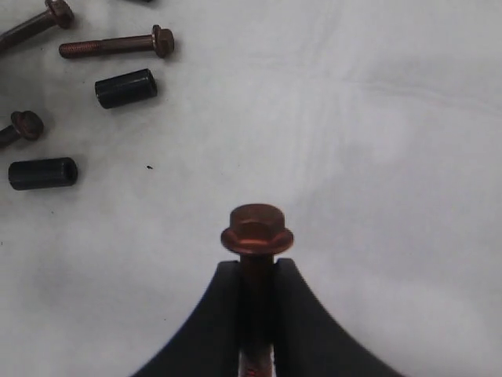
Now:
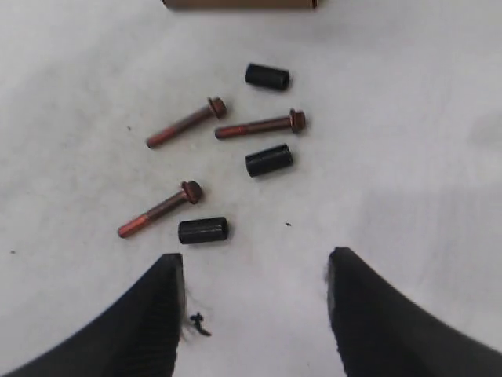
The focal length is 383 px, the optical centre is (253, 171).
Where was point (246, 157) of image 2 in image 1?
[97, 84]
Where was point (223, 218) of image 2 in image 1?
[70, 159]
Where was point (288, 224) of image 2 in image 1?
[149, 167]
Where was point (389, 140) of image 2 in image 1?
[268, 71]
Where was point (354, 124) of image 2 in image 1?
[230, 50]
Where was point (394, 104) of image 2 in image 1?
[276, 28]
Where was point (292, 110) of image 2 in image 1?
[155, 27]
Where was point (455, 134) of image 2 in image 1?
[336, 69]
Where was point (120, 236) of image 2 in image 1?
out of view
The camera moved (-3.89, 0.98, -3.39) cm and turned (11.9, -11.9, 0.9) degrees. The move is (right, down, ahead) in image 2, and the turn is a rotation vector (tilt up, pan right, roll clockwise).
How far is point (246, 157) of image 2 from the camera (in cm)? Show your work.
In image 1: (97, 84)
Lens distortion: small
Corrected for the turn = (97, 84) rotated by (-11.9, 11.9, -0.9) degrees = (186, 170)
Parallax in x = 186 - 246 = -60 px
Pixels from centre = 186 - 253 = -67 px
Depth = (focal length * move right - pixels from centre * move ahead) / parallax = (383 * (-3.89) - (-67) * (-3.39)) / (-60) = (-1489.87 - 227.13) / (-60) = -1717 / (-60) = 28.6 cm
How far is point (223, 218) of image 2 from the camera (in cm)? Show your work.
In image 1: (70, 159)
Lens distortion: small
Corrected for the turn = (70, 159) rotated by (-11.9, 11.9, -0.9) degrees = (159, 240)
Parallax in x = 159 - 223 = -64 px
Pixels from centre = 159 - 253 = -94 px
Depth = (focal length * move right - pixels from centre * move ahead) / parallax = (383 * (-3.89) - (-94) * (-3.39)) / (-64) = (-1489.87 - 318.66) / (-64) = -1808.53 / (-64) = 28.3 cm
